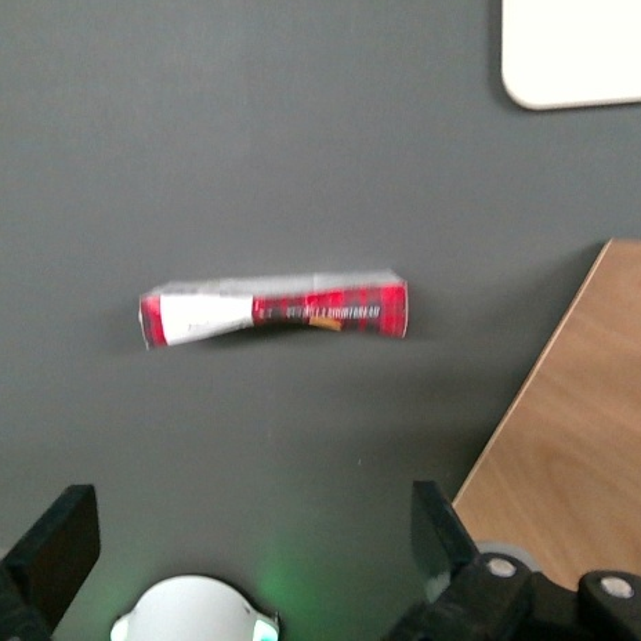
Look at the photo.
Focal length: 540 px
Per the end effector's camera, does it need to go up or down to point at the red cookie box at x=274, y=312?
up
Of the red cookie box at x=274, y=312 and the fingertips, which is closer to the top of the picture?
the red cookie box at x=274, y=312
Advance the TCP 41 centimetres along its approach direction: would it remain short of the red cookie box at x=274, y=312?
no
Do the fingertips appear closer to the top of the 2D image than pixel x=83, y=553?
yes
